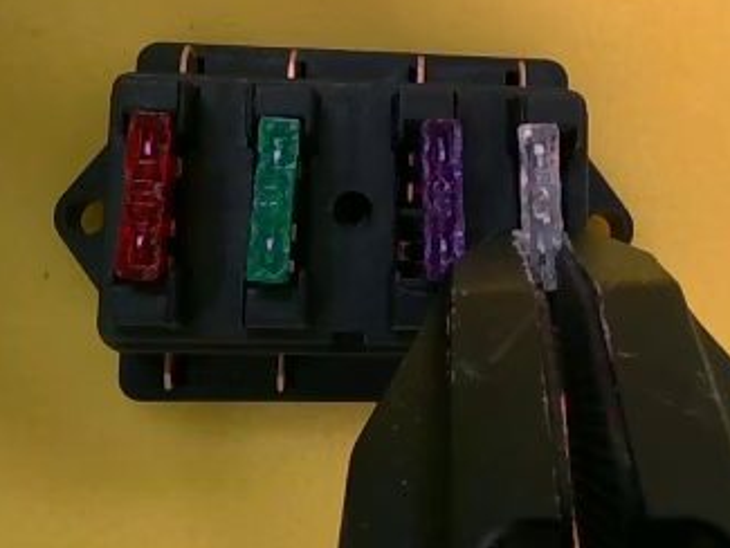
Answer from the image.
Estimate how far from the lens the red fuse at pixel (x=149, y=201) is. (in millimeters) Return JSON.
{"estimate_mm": 120}
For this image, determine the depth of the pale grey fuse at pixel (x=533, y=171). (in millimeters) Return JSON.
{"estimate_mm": 110}
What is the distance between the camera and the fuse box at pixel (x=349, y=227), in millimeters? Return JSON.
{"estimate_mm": 125}
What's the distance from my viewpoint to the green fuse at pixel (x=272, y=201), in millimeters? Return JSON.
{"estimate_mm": 120}
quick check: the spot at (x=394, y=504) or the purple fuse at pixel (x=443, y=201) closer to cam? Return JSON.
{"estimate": "spot at (x=394, y=504)"}
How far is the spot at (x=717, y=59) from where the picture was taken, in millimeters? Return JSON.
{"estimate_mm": 140}
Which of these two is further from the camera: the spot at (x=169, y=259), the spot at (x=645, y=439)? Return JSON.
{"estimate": "spot at (x=169, y=259)"}
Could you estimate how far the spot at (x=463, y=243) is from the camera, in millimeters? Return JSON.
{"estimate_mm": 120}
